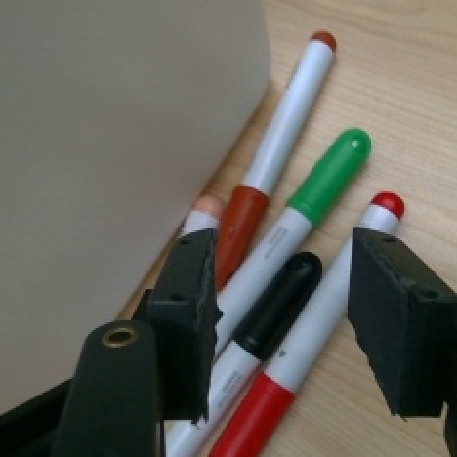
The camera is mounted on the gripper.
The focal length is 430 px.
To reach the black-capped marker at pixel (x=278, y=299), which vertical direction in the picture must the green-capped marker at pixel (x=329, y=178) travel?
down
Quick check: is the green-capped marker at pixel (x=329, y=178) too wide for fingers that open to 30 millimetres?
no
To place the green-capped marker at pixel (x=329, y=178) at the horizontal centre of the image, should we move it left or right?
left
